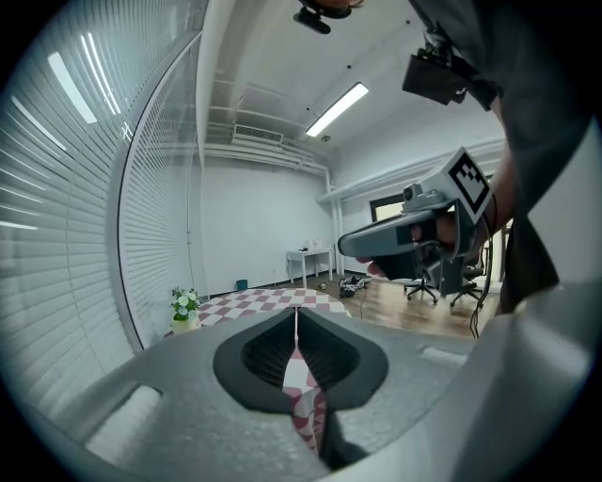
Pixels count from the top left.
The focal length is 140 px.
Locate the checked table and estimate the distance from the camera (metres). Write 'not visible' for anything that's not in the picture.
<268, 302>, 0.71 m
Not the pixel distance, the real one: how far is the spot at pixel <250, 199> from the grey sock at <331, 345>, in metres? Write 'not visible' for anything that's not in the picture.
not visible
